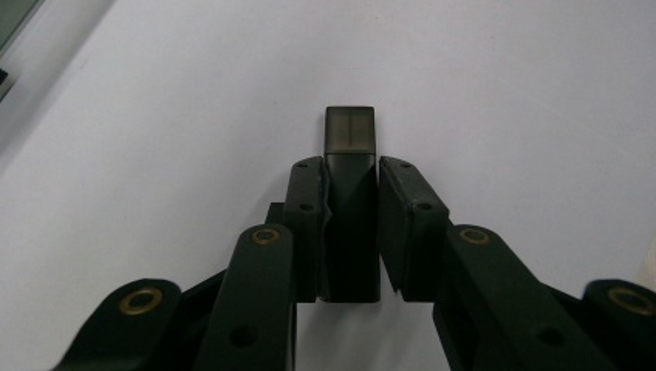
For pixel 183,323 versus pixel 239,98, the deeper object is pixel 239,98.
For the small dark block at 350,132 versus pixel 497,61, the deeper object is pixel 497,61.
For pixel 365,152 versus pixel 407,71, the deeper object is pixel 407,71.
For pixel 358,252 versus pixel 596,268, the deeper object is pixel 596,268.
